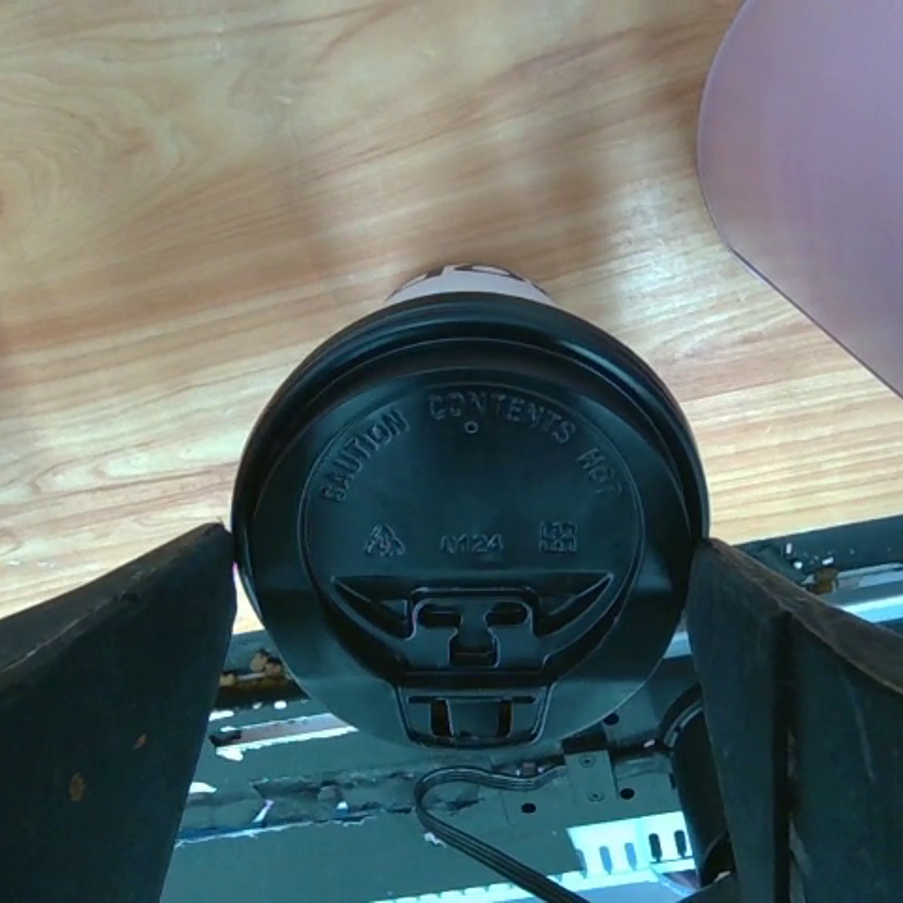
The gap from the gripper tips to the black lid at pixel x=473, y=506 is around 0.012 meters.
